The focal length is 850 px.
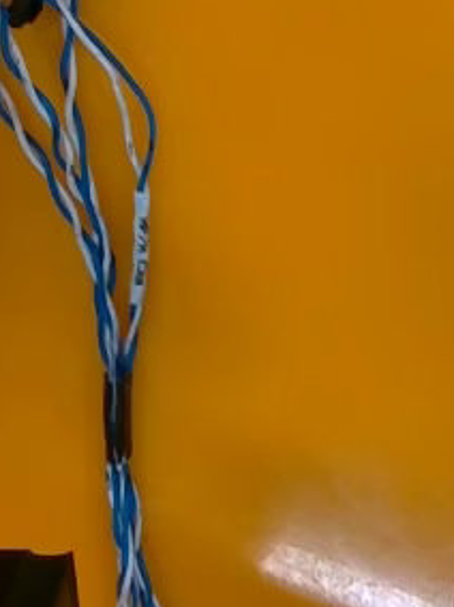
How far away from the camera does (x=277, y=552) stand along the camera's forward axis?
0.177 metres

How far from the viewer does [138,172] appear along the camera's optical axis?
0.464ft

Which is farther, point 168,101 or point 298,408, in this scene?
point 298,408

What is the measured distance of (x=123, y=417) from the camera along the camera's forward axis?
0.528 ft

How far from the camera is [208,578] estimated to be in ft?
0.593

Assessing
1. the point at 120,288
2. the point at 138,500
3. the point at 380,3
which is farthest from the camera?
the point at 138,500

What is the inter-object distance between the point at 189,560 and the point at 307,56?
10.3 cm

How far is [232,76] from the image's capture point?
134 millimetres

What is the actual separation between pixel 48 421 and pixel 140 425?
1.7 centimetres

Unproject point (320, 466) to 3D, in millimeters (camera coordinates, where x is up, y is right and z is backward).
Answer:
(-30, 18, -168)

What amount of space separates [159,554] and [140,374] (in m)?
0.041

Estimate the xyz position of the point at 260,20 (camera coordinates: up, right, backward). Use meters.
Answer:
(0.045, 0.005, -0.130)

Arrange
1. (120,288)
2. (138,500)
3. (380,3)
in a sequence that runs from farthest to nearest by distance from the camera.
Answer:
1. (138,500)
2. (120,288)
3. (380,3)

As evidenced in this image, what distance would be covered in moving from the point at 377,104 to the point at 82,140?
0.162 ft

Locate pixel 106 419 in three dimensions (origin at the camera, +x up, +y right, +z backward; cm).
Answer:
(-2.0, -2.2, -16.1)

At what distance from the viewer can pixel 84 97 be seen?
136 mm

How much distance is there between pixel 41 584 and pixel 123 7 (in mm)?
83

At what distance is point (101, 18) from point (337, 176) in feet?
0.154

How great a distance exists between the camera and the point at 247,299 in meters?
0.152

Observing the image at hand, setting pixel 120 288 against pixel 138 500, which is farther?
pixel 138 500

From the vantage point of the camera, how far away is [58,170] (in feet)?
0.466

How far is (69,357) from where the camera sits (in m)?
0.159
